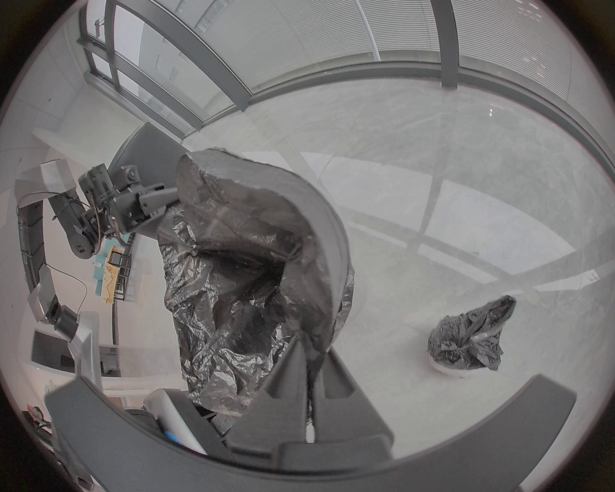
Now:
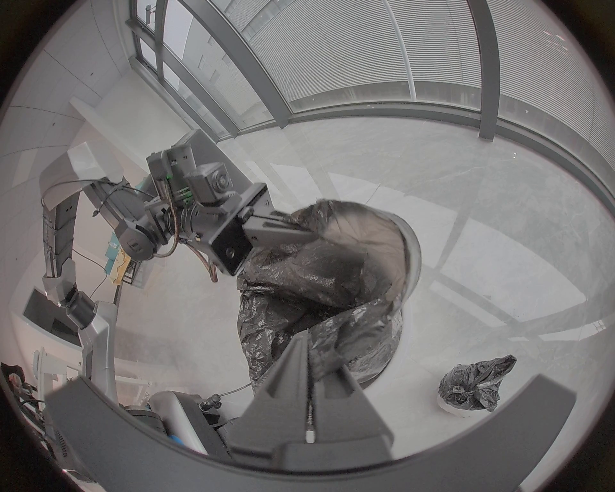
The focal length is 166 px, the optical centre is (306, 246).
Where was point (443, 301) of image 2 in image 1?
[420, 250]
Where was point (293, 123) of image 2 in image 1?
[254, 104]
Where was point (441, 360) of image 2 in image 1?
[428, 314]
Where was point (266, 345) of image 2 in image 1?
[207, 311]
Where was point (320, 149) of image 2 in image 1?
[281, 122]
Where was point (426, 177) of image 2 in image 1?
[387, 129]
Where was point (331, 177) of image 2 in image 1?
[291, 147]
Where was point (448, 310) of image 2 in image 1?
[426, 259]
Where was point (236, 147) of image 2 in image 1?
[201, 139]
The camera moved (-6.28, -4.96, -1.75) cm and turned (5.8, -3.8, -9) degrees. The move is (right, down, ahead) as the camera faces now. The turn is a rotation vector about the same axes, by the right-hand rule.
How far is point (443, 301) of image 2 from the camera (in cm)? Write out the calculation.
In image 1: (420, 250)
Lens distortion: too large to triangulate
Depth by eye ≈ 29.7 cm
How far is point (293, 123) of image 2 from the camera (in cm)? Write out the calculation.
In image 1: (254, 104)
Lens distortion: too large to triangulate
Depth by eye ≈ 124.6 cm
